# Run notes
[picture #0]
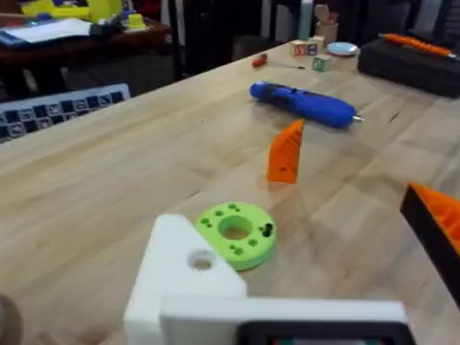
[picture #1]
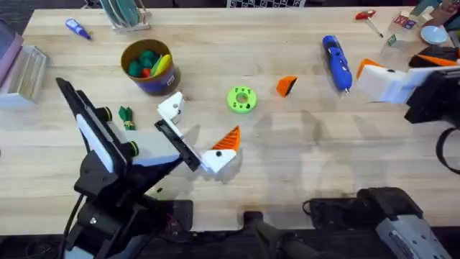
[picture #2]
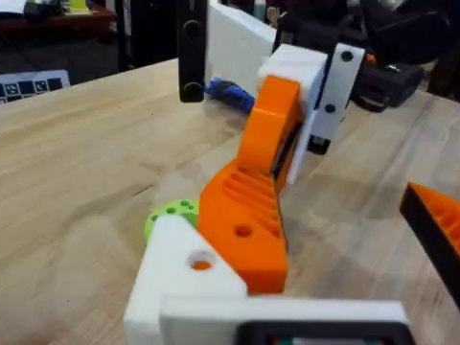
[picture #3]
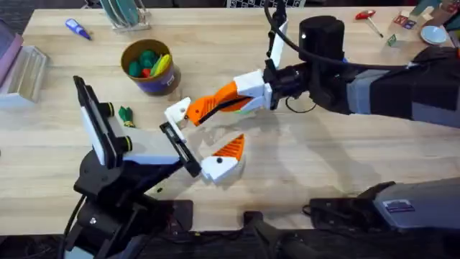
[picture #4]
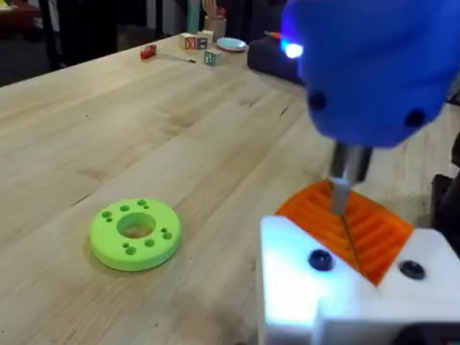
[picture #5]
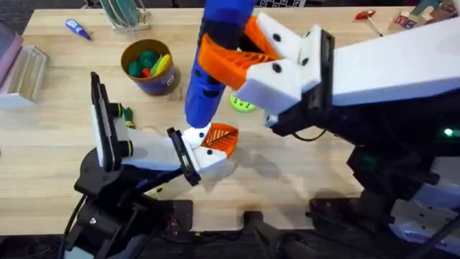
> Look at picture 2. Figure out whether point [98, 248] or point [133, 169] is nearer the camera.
point [98, 248]
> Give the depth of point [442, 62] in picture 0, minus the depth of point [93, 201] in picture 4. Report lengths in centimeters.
28
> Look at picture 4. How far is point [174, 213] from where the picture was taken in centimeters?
38
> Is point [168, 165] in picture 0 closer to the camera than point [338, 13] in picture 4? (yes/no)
no
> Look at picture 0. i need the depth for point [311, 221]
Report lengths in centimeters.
41
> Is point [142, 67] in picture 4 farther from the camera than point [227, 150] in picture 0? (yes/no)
yes
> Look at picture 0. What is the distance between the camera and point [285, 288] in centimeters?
34
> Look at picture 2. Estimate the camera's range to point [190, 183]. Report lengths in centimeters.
46
